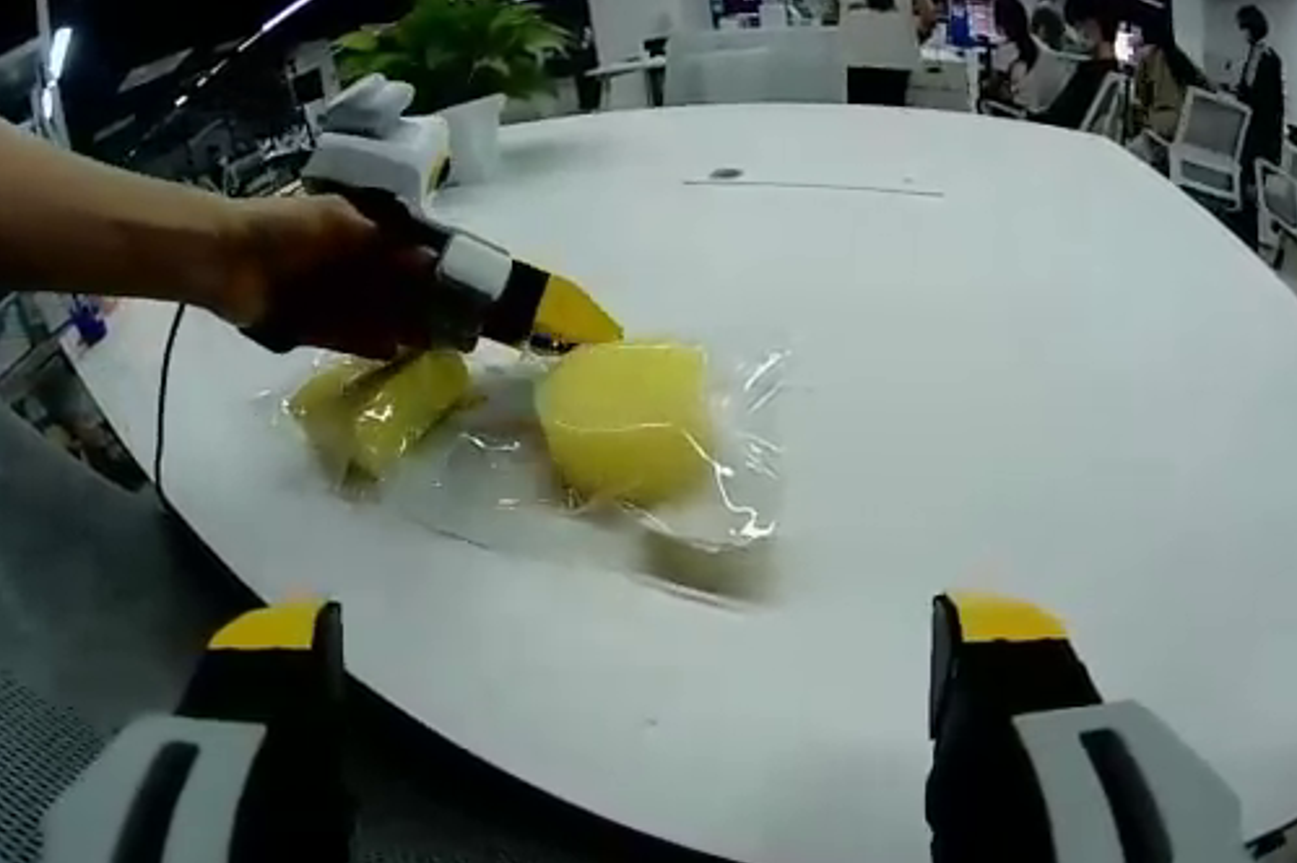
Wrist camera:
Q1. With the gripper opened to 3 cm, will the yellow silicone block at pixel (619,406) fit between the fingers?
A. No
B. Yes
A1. A

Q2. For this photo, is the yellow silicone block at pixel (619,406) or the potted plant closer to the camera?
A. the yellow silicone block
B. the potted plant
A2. A

